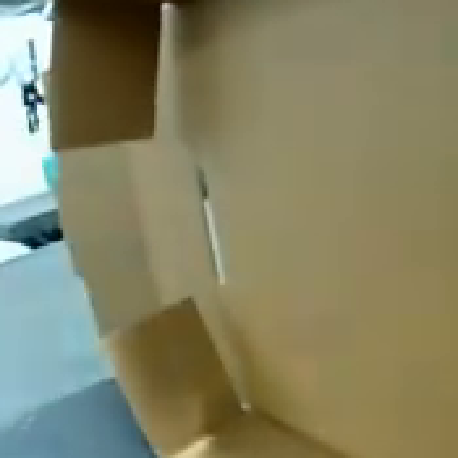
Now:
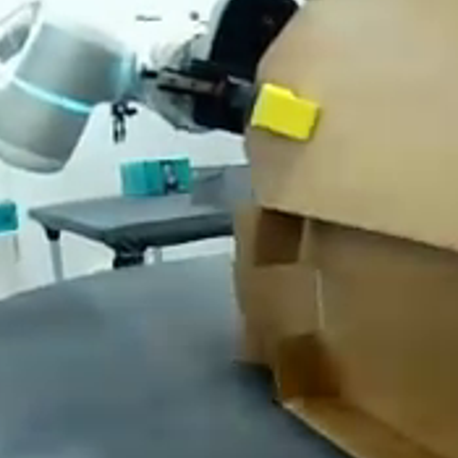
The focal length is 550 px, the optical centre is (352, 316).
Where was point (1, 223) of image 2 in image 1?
out of view
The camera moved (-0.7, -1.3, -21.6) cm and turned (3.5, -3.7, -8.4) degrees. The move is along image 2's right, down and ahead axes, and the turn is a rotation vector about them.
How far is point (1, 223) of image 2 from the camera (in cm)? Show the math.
In image 1: out of view, so can't triangulate
Estimated depth ≈ 231.6 cm
